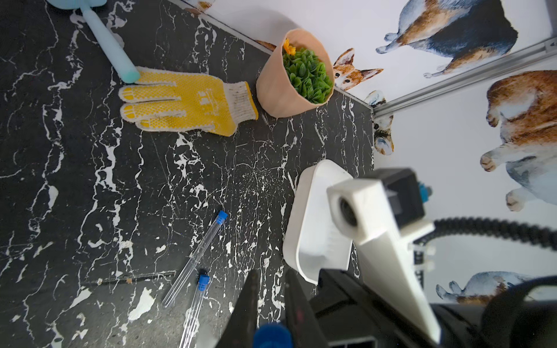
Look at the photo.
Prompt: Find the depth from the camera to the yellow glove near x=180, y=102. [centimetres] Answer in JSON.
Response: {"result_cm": 32.9}

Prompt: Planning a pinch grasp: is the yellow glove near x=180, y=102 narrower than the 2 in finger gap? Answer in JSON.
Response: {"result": false}

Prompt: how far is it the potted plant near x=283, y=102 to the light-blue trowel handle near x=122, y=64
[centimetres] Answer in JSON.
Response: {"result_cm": 25.5}

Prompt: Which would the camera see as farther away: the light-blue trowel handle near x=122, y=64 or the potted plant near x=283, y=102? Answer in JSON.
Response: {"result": "potted plant"}

